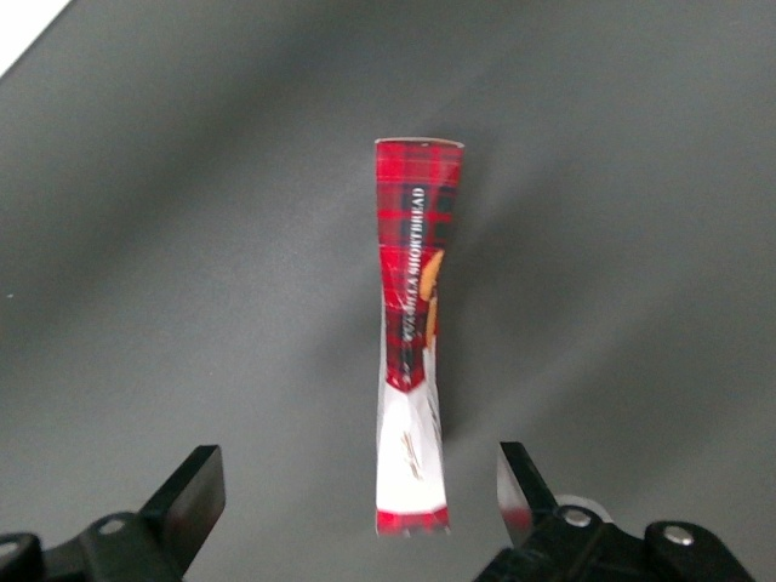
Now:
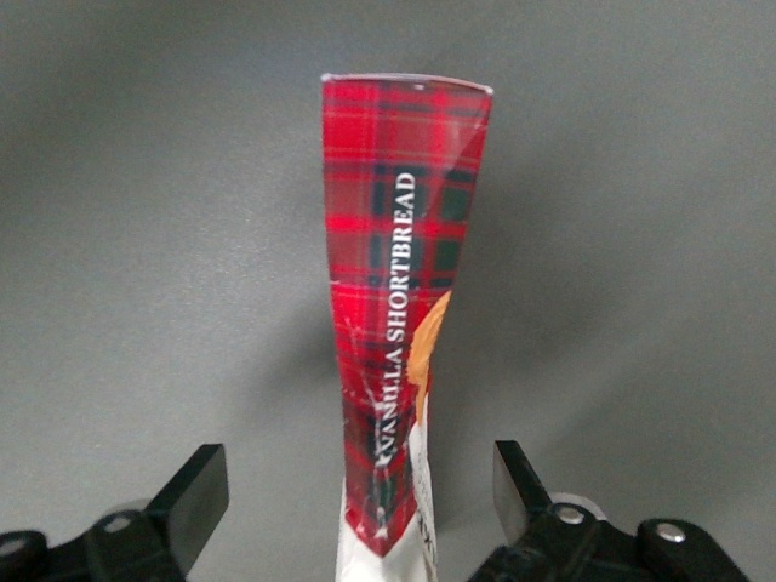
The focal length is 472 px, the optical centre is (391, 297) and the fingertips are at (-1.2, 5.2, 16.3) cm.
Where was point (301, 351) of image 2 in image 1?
[351, 324]
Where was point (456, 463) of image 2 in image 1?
[463, 390]
